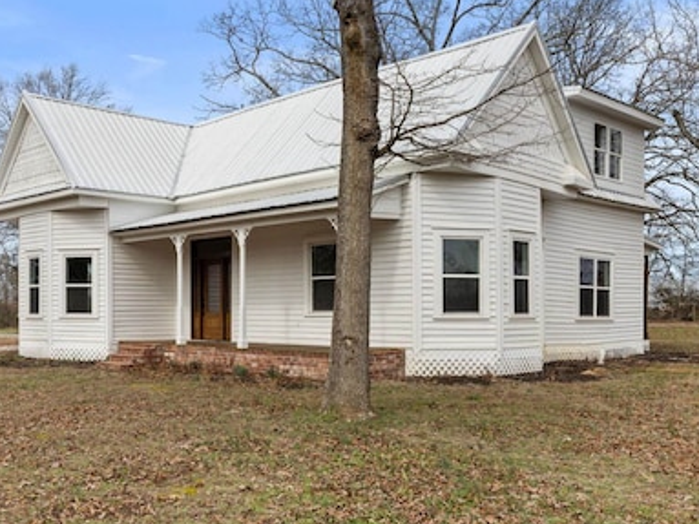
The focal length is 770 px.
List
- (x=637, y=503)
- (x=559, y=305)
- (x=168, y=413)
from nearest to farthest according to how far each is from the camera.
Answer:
(x=637, y=503), (x=168, y=413), (x=559, y=305)

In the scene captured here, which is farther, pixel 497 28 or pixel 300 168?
pixel 497 28

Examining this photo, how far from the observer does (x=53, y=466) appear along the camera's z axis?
720cm

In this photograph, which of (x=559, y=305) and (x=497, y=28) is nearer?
(x=559, y=305)

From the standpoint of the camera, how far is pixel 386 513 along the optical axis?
585 cm

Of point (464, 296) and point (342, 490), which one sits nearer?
point (342, 490)

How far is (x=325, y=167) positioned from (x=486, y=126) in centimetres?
320

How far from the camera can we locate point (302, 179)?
1575 cm

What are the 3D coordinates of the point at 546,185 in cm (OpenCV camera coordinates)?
(391, -154, 1559)

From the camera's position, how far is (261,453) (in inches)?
301

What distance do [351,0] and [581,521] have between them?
245 inches

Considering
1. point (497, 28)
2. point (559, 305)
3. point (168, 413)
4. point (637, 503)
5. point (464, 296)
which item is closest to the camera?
point (637, 503)

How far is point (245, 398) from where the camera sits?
11.3 meters

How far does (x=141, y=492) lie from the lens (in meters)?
6.37

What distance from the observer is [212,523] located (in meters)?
5.63

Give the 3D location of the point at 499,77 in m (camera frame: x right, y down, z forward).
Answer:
(2.69, -3.33, 13.97)

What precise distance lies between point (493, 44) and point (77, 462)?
1143cm

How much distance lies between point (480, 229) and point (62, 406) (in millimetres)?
7687

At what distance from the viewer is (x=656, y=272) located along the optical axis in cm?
3975

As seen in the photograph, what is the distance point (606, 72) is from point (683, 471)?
24304 mm

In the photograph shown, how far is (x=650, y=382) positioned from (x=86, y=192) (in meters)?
12.0

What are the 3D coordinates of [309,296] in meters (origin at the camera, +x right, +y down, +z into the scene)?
(-0.83, 0.70, 15.69)

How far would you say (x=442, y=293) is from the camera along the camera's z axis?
13930mm
